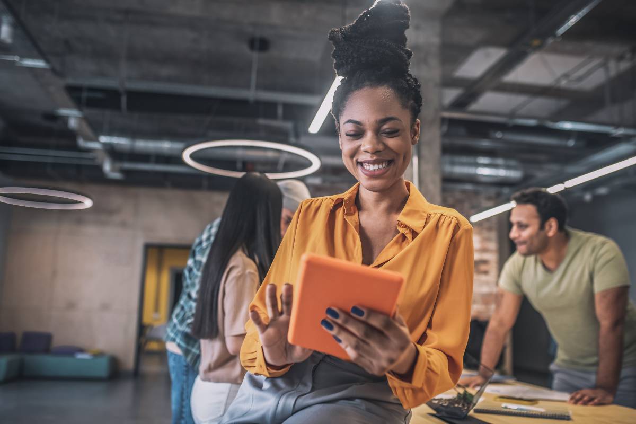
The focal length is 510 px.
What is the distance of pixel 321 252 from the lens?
1.18 m

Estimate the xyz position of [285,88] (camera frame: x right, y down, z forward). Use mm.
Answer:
(-544, -2056, 8477)

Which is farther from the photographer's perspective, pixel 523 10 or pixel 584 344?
pixel 523 10

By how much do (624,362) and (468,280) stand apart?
243 centimetres

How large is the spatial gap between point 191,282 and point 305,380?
5.42 feet

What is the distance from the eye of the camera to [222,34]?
668 centimetres

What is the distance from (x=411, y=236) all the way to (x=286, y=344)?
14.5 inches

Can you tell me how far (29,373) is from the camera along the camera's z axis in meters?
9.77

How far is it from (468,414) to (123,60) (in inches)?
224

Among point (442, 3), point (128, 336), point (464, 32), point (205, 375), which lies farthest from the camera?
point (128, 336)

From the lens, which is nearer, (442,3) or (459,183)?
(442,3)

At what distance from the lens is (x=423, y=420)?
2016 millimetres

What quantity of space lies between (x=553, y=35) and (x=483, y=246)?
7110 millimetres

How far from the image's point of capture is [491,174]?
10.1 meters

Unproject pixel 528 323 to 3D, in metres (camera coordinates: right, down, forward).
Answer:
(5.60, 2.95, 13.49)

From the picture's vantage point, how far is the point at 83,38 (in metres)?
6.91

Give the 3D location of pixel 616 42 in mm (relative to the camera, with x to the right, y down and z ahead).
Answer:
(3684, -2099, 6277)

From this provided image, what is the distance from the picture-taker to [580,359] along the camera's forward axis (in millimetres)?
3002

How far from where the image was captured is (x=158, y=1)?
5.32m

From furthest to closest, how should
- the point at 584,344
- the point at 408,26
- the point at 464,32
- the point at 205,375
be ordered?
1. the point at 464,32
2. the point at 584,344
3. the point at 205,375
4. the point at 408,26

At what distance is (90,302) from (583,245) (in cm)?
1046

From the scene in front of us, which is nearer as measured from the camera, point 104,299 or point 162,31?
point 162,31

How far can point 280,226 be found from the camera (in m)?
2.34
